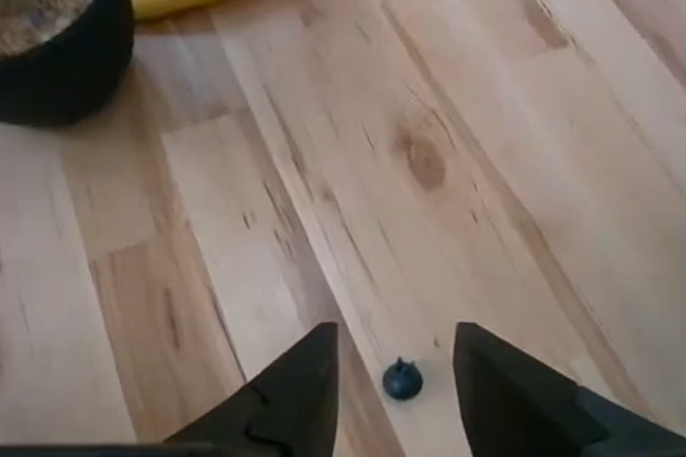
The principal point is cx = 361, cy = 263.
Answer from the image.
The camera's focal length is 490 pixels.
From the spot where the gripper fingertips meet, where is the small dark ball? I want three numbers in meters, along the camera axes x right, y up, z forward. -> (0.006, -0.025, 0.074)
